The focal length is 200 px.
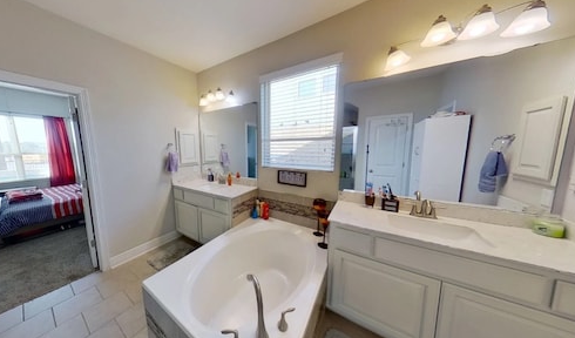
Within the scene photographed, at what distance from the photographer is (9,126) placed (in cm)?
359

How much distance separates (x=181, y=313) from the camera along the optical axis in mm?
1099

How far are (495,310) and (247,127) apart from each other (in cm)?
247

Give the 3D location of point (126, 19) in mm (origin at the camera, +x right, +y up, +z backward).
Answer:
(-1480, 1348, -1640)

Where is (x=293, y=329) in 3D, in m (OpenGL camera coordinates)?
(0.01, -0.86, -1.10)

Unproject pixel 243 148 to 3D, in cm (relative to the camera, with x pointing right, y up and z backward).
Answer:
(-63, 28, -261)

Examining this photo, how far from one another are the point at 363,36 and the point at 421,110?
30.9 inches

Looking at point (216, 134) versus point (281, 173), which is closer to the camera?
point (281, 173)

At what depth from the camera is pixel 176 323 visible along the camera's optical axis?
3.46ft

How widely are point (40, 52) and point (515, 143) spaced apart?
3659mm

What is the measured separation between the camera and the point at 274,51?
217 centimetres

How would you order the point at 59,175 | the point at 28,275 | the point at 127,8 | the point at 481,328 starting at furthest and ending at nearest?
1. the point at 59,175
2. the point at 28,275
3. the point at 127,8
4. the point at 481,328

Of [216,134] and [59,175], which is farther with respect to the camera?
[59,175]

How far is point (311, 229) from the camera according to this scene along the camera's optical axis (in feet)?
7.09

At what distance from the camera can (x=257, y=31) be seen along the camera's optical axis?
1.95m

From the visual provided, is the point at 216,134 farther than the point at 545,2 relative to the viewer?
Yes

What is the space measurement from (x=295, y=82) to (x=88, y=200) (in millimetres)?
2540

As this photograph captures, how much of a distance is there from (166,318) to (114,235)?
1.60m

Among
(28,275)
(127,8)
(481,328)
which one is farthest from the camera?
(28,275)

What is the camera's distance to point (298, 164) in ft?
7.30

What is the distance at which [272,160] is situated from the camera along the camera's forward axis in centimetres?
238

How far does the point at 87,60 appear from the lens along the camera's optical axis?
175 cm

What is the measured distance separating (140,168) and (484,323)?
3189 millimetres
